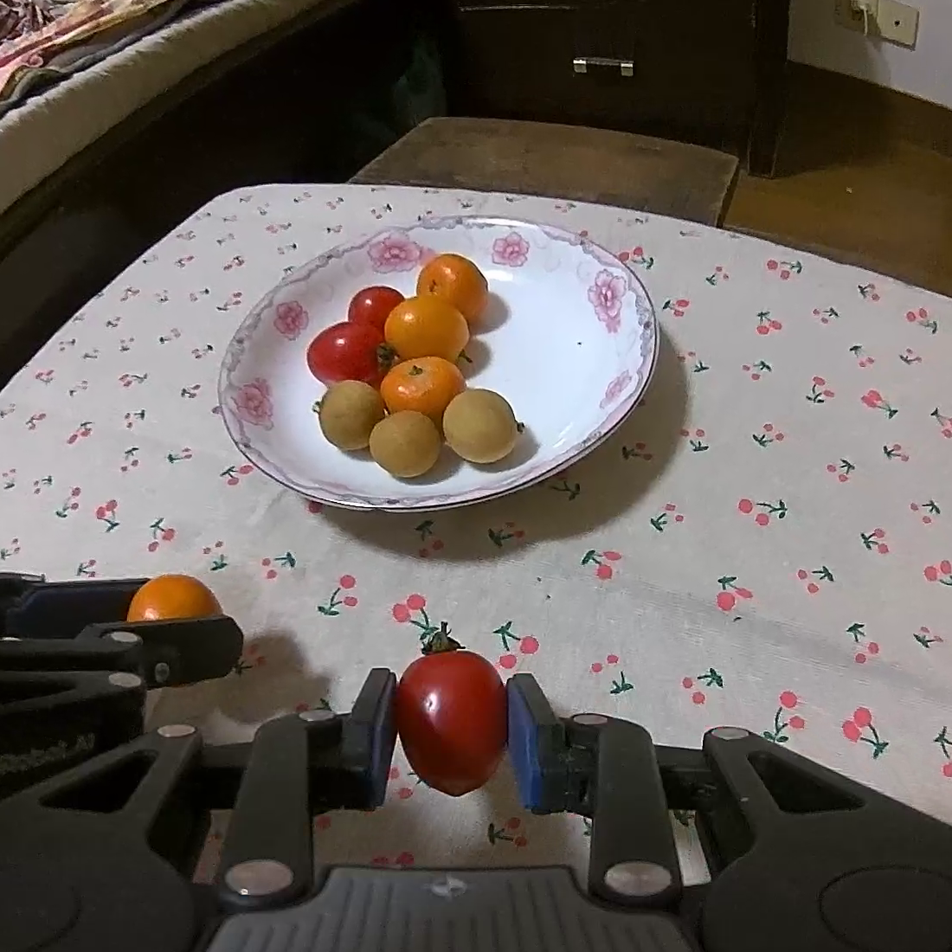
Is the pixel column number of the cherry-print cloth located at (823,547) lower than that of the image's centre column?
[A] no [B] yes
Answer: A
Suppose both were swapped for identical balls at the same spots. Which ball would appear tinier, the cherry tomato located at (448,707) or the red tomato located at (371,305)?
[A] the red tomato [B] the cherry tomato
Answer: A
